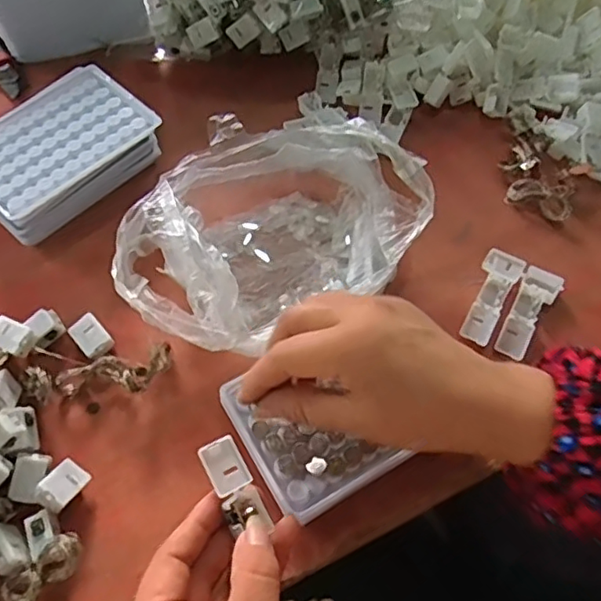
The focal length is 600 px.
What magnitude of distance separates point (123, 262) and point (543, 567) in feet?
1.225

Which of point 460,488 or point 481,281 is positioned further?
point 481,281

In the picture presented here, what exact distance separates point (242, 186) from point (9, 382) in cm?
21.4

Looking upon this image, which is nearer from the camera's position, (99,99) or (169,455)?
(169,455)

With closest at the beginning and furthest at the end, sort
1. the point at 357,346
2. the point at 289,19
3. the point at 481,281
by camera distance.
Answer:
the point at 357,346 < the point at 481,281 < the point at 289,19

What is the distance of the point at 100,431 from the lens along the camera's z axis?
1.232ft

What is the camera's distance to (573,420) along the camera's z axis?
28.2cm

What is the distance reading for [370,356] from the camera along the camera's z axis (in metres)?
0.280

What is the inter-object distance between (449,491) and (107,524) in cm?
20.3

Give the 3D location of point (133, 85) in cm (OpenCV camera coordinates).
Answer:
(-14.8, -19.1, 53.1)

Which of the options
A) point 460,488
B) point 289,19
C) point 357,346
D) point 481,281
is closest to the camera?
point 357,346

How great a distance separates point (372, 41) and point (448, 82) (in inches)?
3.39

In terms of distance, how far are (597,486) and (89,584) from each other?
27.0cm

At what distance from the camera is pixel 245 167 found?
441mm

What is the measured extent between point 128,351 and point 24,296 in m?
0.093

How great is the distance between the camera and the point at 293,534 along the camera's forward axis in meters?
0.308

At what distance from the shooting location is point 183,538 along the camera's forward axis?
292mm

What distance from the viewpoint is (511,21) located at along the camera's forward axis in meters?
0.517

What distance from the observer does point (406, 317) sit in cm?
30.5

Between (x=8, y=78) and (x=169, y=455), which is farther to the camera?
(x=8, y=78)

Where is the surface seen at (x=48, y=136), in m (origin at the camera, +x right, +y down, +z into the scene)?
(-0.186, -0.121, 0.442)

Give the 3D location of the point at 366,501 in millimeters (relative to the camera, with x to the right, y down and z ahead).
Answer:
(40, 120, 356)

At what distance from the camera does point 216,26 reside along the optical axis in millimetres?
507
